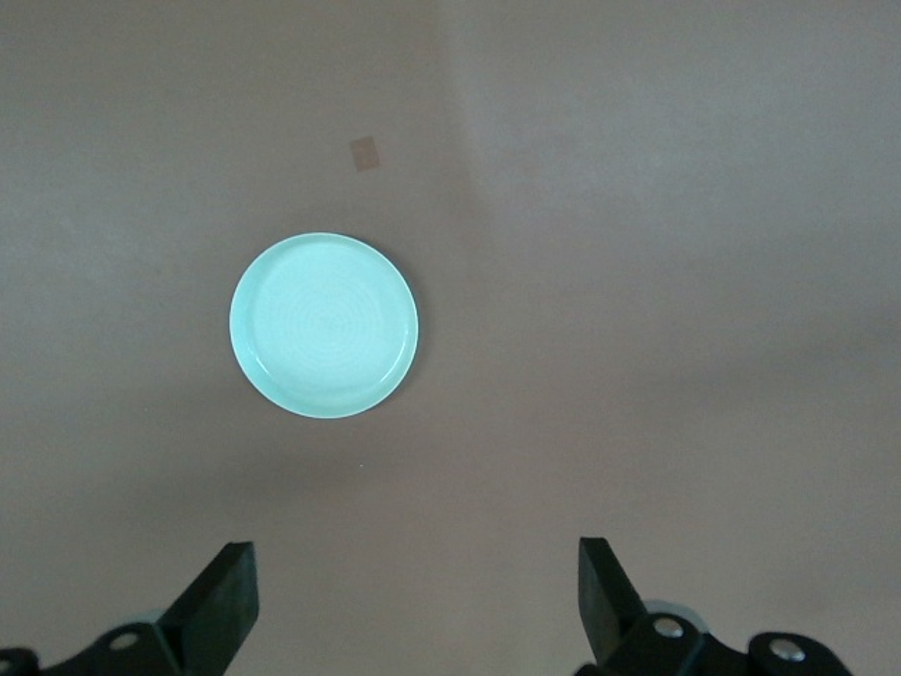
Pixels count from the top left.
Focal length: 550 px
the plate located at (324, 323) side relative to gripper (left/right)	left
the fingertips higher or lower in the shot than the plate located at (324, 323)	lower
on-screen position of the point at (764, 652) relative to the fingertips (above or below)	below
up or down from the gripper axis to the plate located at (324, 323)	up
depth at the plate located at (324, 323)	55.3 cm
